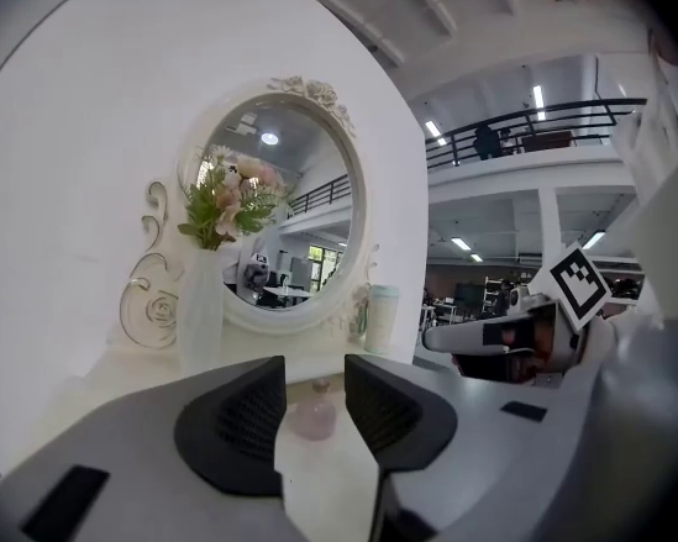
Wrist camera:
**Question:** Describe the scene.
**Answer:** A gripper with black fingertips reaches toward a small pink object on a pale vanity table. Behind it are an ornate oval mirror and a vase of flowers against a white panel. To the right is a large indoor space with an upper level, a railing and ceiling lights.

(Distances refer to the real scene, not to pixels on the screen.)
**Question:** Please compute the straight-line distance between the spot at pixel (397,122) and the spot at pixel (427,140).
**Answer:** Straight line: 2982 millimetres.

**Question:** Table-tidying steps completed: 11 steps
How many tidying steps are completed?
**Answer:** 11 steps have been completed.

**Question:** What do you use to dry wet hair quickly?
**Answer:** A hair dryer.

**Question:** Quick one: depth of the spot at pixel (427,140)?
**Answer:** 2828 millimetres.

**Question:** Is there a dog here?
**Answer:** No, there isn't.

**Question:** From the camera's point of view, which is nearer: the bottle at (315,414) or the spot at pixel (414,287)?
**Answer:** It's the bottle at (315,414).

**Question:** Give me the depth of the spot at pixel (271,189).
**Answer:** About 246 millimetres from the camera.

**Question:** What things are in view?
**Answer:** There is an oval mirror, a vase of flowers, a pale cup-like container, a small pink object, gripper fingers, a black-and-white marker and a railing.

